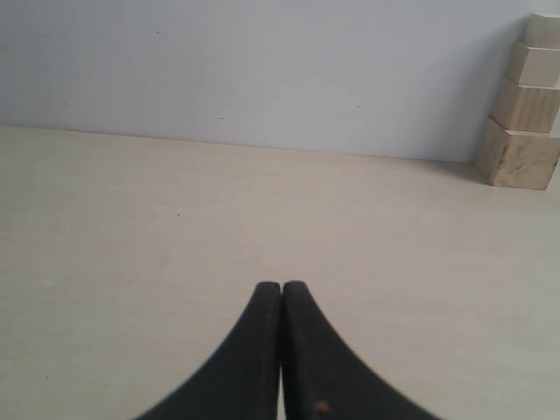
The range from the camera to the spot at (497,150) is 23.9 in.
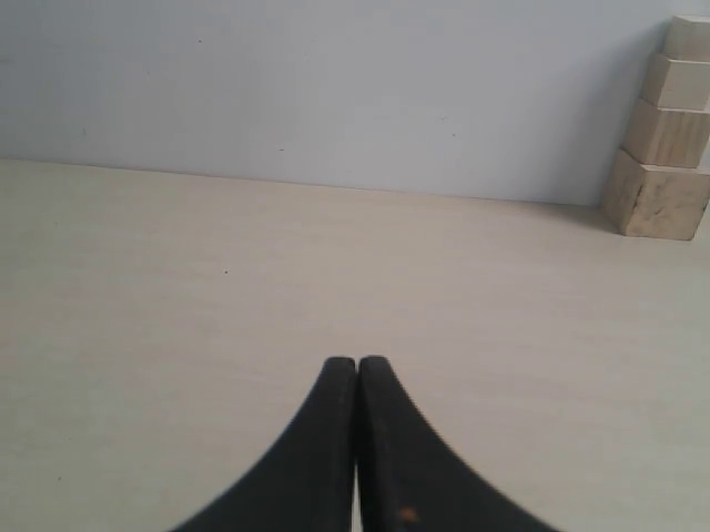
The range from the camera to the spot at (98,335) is 16.4 in.
